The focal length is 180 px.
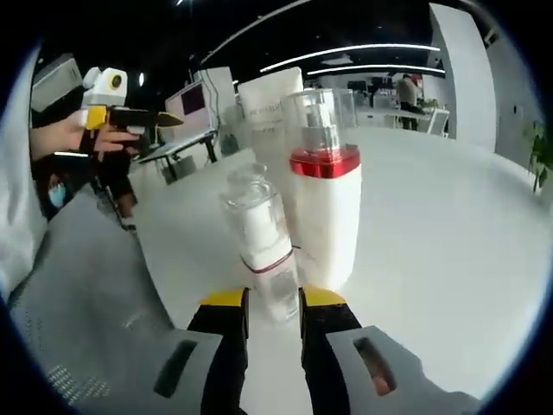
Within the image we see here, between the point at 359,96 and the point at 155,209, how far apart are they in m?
5.608

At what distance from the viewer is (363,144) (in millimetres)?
569

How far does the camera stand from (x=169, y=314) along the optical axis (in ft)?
0.515

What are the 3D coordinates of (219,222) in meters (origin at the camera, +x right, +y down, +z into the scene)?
(-0.094, 0.026, 0.309)

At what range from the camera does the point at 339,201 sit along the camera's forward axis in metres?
0.102

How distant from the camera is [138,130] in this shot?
231mm

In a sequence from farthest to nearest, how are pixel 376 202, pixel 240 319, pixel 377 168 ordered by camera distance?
pixel 377 168 → pixel 376 202 → pixel 240 319

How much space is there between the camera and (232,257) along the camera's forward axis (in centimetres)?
22.8

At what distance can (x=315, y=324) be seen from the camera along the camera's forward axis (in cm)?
7.1

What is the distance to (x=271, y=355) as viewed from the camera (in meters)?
0.113

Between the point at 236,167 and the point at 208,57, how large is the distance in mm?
4676

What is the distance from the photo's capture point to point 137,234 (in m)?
0.335

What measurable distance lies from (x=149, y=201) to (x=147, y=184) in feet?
4.698

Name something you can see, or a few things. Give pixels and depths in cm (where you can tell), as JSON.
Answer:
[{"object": "white pump bottle", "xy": [327, 207], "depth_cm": 10.3}, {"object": "tall white tube", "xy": [270, 112], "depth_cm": 12.2}, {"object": "small clear bottle", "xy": [259, 242]}, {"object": "grey chair", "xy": [78, 285]}]

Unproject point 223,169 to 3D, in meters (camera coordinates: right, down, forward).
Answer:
(-0.174, -0.130, 0.601)

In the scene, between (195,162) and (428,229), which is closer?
(428,229)

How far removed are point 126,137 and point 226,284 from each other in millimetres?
300

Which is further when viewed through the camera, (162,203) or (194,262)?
(162,203)
